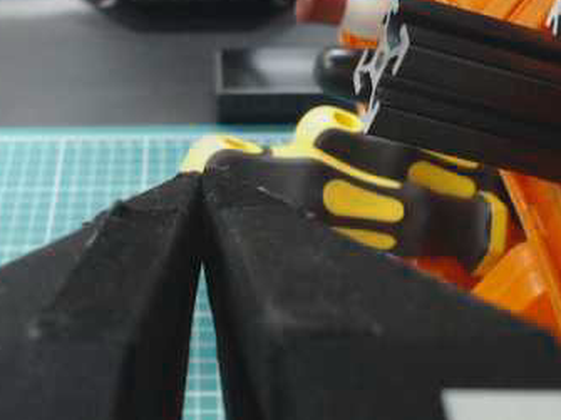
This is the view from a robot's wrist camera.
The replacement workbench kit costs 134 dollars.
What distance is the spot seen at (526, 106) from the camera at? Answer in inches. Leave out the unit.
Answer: 7.7
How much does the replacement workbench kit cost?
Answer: 134 dollars
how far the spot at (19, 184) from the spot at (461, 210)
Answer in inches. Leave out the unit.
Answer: 13.2
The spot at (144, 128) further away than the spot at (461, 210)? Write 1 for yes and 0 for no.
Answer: 1
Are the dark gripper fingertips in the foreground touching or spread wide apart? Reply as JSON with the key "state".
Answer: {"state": "touching"}
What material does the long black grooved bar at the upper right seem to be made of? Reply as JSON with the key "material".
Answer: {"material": "metal"}
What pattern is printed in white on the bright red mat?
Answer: A grid, but the mat is green.
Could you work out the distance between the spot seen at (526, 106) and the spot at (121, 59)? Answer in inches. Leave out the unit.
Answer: 20.8
